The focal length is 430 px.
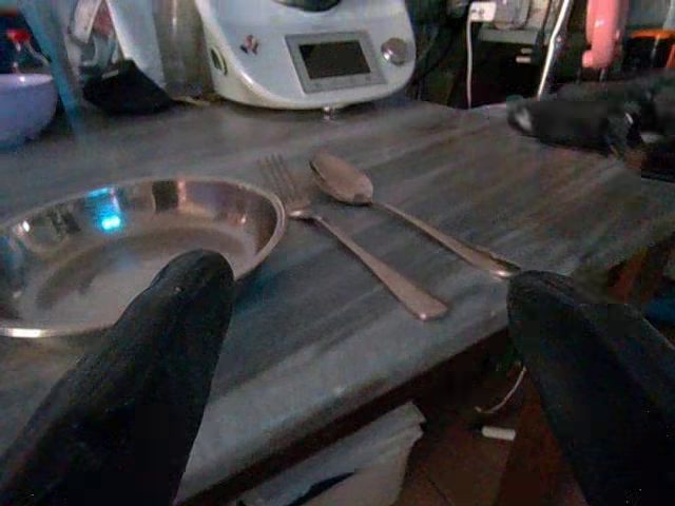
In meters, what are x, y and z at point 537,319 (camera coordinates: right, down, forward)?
(0.041, 0.014, 0.090)

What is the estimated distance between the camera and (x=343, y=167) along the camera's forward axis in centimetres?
36.4

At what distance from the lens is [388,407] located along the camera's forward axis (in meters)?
0.200

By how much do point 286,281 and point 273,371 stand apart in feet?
0.212

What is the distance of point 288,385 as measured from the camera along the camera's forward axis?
0.598 ft

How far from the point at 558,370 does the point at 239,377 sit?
0.138m

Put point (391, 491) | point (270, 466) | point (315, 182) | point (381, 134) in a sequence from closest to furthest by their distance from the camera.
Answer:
point (270, 466)
point (315, 182)
point (381, 134)
point (391, 491)

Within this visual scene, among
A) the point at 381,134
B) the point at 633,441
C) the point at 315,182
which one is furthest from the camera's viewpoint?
the point at 381,134

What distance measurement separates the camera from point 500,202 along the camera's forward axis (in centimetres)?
32.3

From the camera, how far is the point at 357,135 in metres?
0.490

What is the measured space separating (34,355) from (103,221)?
93mm

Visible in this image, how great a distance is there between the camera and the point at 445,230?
28.8cm

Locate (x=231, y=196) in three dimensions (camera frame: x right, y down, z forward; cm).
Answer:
(-7.2, -3.7, 28.5)

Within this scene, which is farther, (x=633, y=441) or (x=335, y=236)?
(x=335, y=236)

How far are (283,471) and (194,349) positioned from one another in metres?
0.125

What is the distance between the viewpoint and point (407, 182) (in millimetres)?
363

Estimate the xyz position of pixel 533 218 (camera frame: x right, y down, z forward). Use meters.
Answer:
(0.134, -0.023, 0.299)

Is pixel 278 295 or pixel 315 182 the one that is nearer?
pixel 278 295

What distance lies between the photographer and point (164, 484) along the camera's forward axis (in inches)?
2.76

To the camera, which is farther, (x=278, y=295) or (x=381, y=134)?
(x=381, y=134)

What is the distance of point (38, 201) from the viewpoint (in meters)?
0.352

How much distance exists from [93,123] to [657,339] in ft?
2.155

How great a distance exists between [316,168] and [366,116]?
23.4cm
